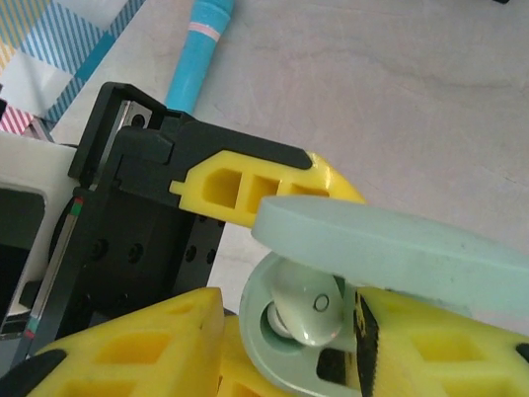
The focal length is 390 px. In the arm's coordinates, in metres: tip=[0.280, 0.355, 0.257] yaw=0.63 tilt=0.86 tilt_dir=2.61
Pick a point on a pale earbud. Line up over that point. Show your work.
Pale earbud: pixel (311, 303)
Where the gripper would land: (287, 307)
Error right in the picture ≈ 0.006 m
Error up in the picture ≈ 0.001 m
Picture right, in the arm's axes = (cos(yaw), sin(yaw)) = (cos(0.63), sin(0.63)) = (0.808, 0.589)
Picture up, in the arm's axes = (-sin(yaw), cos(yaw)) = (-0.589, 0.808)
Move = error right × picture right + error up × picture up = 0.006 × (0.808, 0.589) + 0.001 × (-0.589, 0.808) = (0.004, 0.004) m
New position = tip + move = (0.280, 0.355) + (0.004, 0.004) = (0.284, 0.359) m
Length of the move = √(0.004² + 0.004²) = 0.006 m
Lined up before the move (within 0.02 m)? 0.006 < 0.02, so yes
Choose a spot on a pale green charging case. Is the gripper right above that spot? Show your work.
Pale green charging case: pixel (266, 353)
Where the gripper would land: (287, 307)
Error right in the picture ≈ -0.007 m
Error up in the picture ≈ -0.011 m
Picture right, in the arm's axes = (cos(yaw), sin(yaw)) = (cos(0.63), sin(0.63)) = (0.808, 0.589)
Picture up, in the arm's axes = (-sin(yaw), cos(yaw)) = (-0.589, 0.808)
Move = error right × picture right + error up × picture up = -0.007 × (0.808, 0.589) + (-0.011) × (-0.589, 0.808) = (0.001, -0.013) m
New position = tip + move = (0.280, 0.355) + (0.001, -0.013) = (0.281, 0.342) m
Length of the move = √(0.001² + (-0.013)²) = 0.013 m
Lined up (within 0.02 m)? 0.013 < 0.02, so yes
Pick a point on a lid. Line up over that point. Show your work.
Lid: pixel (405, 254)
Where the gripper would land: (287, 307)
Error right in the picture ≈ 0.031 m
Error up in the picture ≈ 0.009 m
Picture right, in the arm's axes = (cos(yaw), sin(yaw)) = (cos(0.63), sin(0.63)) = (0.808, 0.589)
Picture up, in the arm's axes = (-sin(yaw), cos(yaw)) = (-0.589, 0.808)
Move = error right × picture right + error up × picture up = 0.031 × (0.808, 0.589) + 0.009 × (-0.589, 0.808) = (0.020, 0.026) m
New position = tip + move = (0.280, 0.355) + (0.020, 0.026) = (0.300, 0.381) m
Length of the move = √(0.020² + 0.026²) = 0.033 m
Lined up before the move (within 0.02 m)? 0.033 ≥ 0.02, so no
